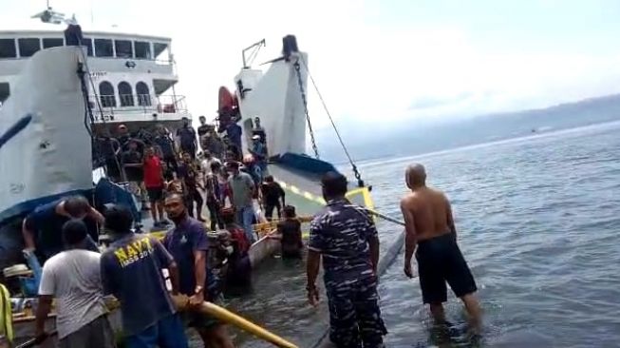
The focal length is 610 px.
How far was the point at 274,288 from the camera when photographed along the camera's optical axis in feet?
30.2

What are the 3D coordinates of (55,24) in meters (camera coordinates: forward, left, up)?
(18.86, 7.86, 4.62)

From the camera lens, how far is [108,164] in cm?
1405

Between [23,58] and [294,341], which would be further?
[23,58]

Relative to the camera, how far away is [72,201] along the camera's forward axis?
575cm

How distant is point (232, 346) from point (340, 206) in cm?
160

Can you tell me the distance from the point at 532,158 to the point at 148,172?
119 feet

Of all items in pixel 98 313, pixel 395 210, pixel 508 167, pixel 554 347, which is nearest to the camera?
pixel 98 313

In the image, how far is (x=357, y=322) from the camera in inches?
194

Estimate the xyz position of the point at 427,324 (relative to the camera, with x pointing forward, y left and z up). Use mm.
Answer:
(6770, -1305, -1668)

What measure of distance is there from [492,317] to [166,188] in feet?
23.9

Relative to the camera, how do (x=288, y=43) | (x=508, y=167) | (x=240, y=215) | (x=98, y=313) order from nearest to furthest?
(x=98, y=313) < (x=240, y=215) < (x=288, y=43) < (x=508, y=167)

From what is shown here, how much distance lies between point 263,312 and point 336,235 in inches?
142

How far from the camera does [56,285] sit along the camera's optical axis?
178 inches

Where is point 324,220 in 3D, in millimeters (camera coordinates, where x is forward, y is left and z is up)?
(4867, -113, -367)

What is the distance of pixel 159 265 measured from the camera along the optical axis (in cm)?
466

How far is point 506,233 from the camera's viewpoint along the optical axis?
13.0 meters

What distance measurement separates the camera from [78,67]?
34.9 ft

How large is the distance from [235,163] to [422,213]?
5.48 m

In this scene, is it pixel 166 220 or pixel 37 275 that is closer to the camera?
pixel 37 275

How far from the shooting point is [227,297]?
29.5 ft

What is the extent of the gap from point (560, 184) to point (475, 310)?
16601mm

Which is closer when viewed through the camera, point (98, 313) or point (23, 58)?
point (98, 313)
